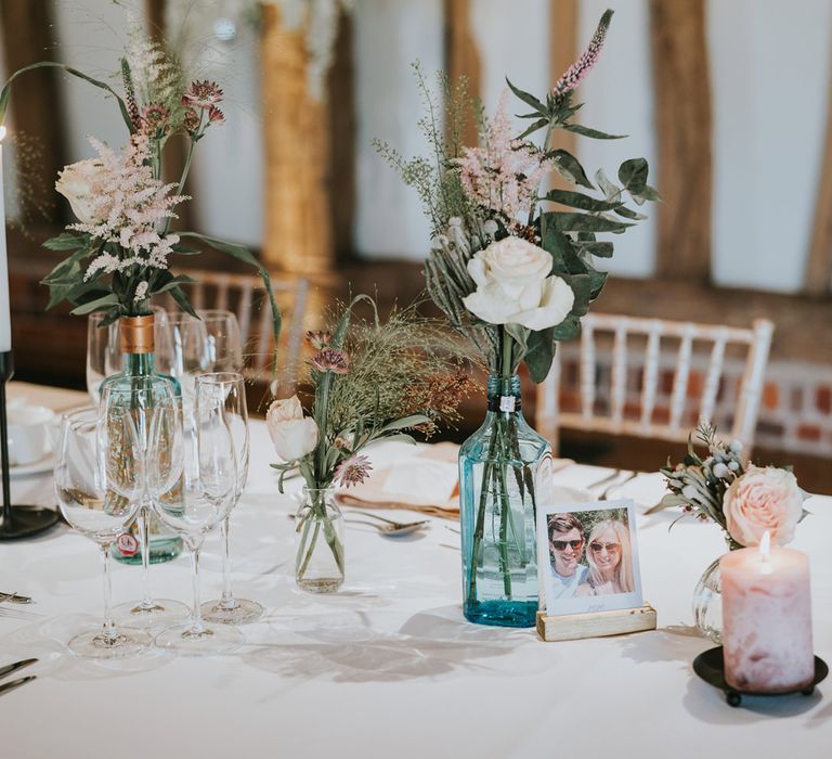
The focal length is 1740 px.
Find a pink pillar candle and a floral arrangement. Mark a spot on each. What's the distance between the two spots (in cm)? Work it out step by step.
Pink pillar candle: at (767, 620), depth ≈ 136.8 cm
Floral arrangement: at (511, 226), depth ≈ 149.9 cm
Gap across the image ≈ 37.5 cm
Depth gap = 149.9 − 136.8 = 13.1 cm
Distance = √(gap across the image² + depth gap²) = √(37.5² + 13.1²) = 39.7 cm
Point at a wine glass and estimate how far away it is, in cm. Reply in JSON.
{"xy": [237, 426], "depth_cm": 152.8}
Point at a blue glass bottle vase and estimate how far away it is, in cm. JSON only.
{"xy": [127, 394], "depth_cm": 172.0}
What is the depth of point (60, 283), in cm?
171.8
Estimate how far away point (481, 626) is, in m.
1.55
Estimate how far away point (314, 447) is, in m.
1.61
